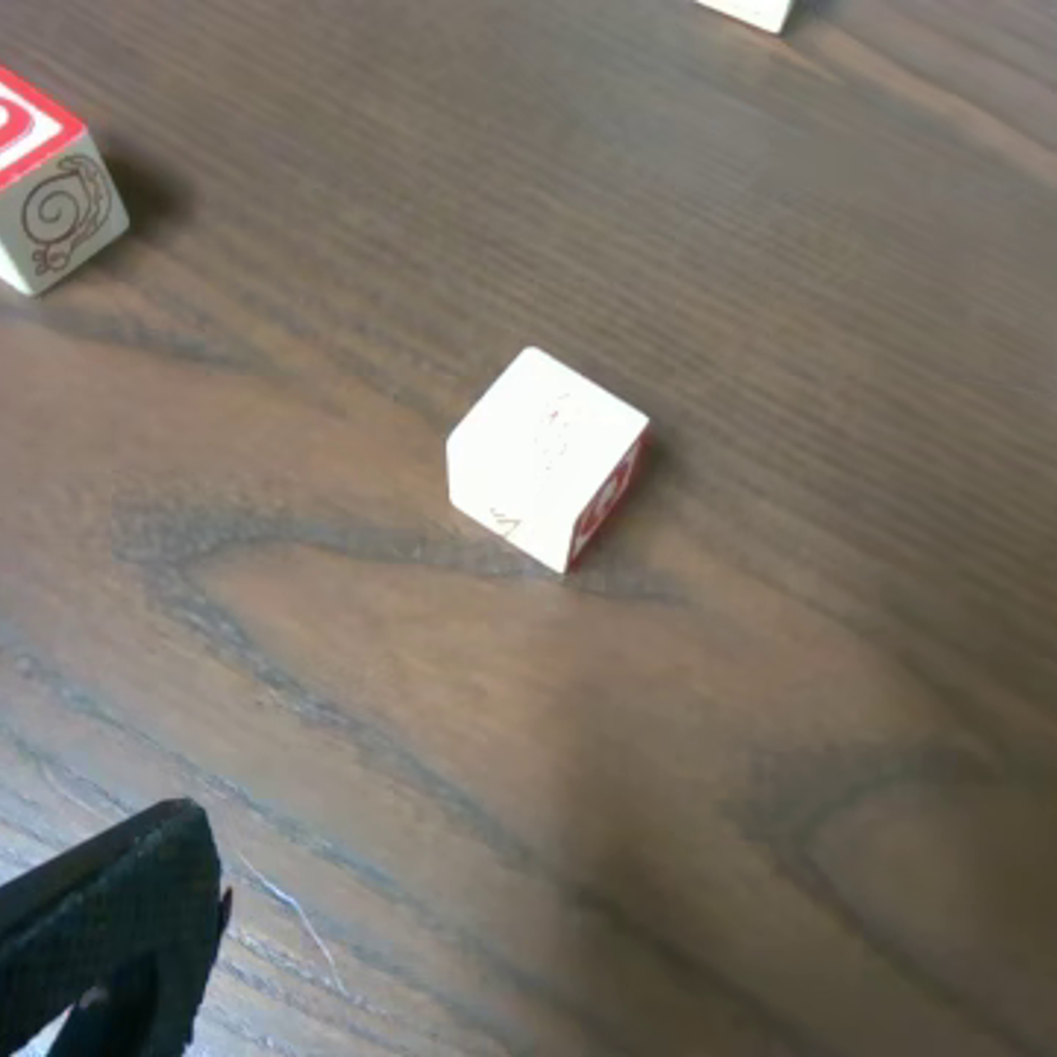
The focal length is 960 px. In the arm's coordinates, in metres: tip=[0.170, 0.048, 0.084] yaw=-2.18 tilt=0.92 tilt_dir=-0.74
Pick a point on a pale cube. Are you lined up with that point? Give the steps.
Pale cube: at (544, 456)
Where the gripper would land if it went straight down: (581, 939)
Gap right in the picture ≈ -0.014 m
Gap up in the picture ≈ 0.085 m
Picture right, in the arm's axes = (cos(yaw), sin(yaw)) = (cos(-2.18), sin(-2.18)) = (-0.572, -0.820)
Picture up, in the arm's axes = (-sin(yaw), cos(yaw)) = (0.820, -0.572)
Move = gap right · picture right + gap up · picture up = -0.014 · (-0.572, -0.820) + 0.085 · (0.820, -0.572) = (0.078, -0.037) m
Goal = tip + move = (0.170, 0.048) + (0.078, -0.037) = (0.248, 0.011) m
Length of the move = √(0.078² + (-0.037)²) = 0.086 m
Lined up (within 0.02 m)? 0.086 ≥ 0.02, so no
